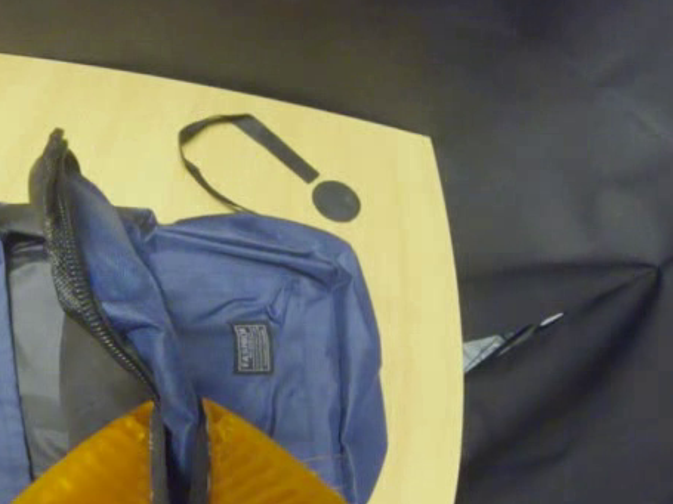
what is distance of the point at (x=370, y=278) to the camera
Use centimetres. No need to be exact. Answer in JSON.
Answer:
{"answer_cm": 51}
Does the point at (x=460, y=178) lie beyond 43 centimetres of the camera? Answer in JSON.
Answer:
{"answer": true}
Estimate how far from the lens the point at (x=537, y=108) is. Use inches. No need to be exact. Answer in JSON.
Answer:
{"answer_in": 22}
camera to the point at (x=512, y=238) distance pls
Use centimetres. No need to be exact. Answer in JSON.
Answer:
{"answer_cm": 76}
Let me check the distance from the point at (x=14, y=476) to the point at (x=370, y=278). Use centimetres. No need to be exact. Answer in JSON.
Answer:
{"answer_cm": 39}
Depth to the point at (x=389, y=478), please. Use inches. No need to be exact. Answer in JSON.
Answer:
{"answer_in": 16}
